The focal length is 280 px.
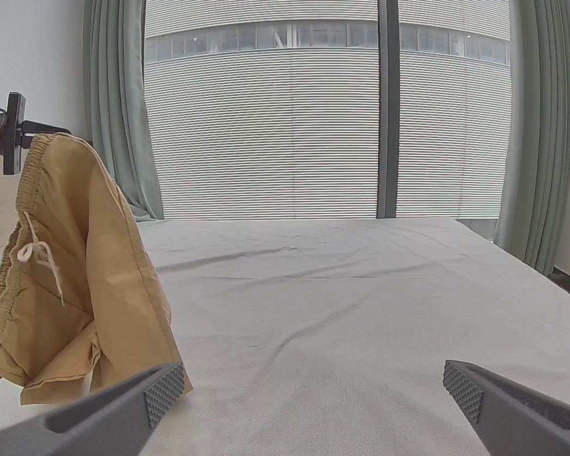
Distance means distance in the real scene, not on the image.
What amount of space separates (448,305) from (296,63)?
1.370 meters

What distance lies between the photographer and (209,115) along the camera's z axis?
1.472 meters

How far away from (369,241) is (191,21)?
1522mm

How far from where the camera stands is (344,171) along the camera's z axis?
4.988 feet

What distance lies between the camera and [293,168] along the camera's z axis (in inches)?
60.17

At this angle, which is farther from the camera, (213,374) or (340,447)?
(213,374)

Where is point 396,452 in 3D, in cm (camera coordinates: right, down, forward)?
(14.1, 30.0, 29.3)

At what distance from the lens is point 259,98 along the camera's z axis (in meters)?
1.439

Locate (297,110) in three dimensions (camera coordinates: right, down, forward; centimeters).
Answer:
(5.8, -63.2, 144.7)

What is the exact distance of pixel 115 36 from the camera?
4.031ft

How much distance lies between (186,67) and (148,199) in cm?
76.5

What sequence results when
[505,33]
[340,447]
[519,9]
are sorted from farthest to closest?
[505,33]
[519,9]
[340,447]

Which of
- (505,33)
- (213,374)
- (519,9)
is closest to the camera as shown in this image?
(213,374)

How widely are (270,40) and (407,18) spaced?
75.2 cm

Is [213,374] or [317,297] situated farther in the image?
[317,297]

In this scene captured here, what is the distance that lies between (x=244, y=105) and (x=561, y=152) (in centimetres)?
183.1

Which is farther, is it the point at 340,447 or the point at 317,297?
the point at 317,297

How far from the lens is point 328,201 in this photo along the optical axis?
1.564m

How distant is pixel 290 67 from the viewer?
1387 mm

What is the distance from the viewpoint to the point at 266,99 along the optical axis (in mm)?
1439

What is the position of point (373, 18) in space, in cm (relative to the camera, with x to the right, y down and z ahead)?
(46.9, -117.3, 128.3)

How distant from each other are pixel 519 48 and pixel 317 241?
4.972ft

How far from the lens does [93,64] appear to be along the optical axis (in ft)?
4.099
